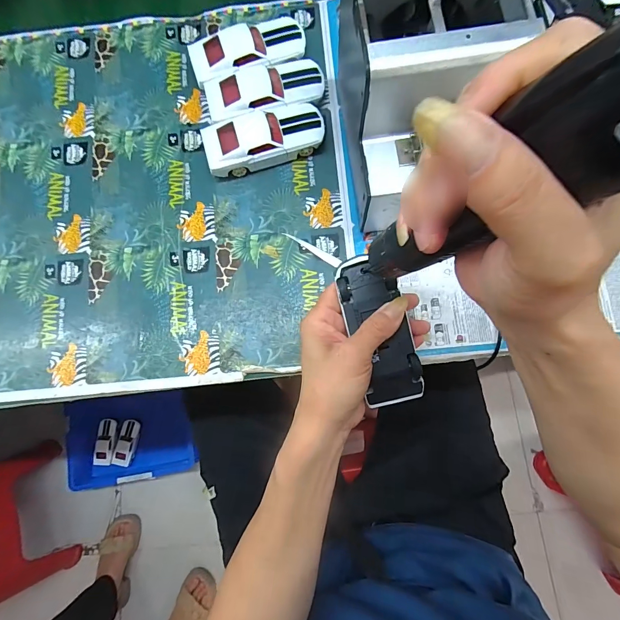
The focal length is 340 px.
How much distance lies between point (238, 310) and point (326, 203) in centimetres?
15.0

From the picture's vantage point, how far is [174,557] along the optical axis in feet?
3.471

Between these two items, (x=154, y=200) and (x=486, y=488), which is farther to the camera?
(x=486, y=488)

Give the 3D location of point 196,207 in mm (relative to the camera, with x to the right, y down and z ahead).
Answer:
(-127, -115, 381)

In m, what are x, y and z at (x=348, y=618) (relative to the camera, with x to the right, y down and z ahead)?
(0.035, 0.282, 0.308)

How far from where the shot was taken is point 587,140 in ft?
0.309

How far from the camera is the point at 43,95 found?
416 millimetres

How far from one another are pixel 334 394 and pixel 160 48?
460 millimetres

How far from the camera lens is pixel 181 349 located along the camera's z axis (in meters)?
0.352

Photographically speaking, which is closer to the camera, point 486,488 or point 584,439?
point 584,439

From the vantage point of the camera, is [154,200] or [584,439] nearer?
[584,439]

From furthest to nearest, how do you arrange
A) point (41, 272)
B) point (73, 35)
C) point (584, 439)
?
point (73, 35)
point (41, 272)
point (584, 439)

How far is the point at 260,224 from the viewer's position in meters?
0.373

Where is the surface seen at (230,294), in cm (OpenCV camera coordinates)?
(-8.5, -1.6, 36.1)

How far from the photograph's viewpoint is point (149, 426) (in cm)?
106.0

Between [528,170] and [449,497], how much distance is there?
46.3cm

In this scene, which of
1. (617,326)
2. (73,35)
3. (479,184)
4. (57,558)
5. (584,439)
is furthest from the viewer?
(57,558)

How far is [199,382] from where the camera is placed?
344 millimetres

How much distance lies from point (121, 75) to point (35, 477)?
1150 millimetres

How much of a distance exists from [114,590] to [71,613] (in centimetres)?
10.2

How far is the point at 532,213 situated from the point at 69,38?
1.893 ft

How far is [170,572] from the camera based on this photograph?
1.043 meters

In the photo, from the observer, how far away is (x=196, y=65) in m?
0.381
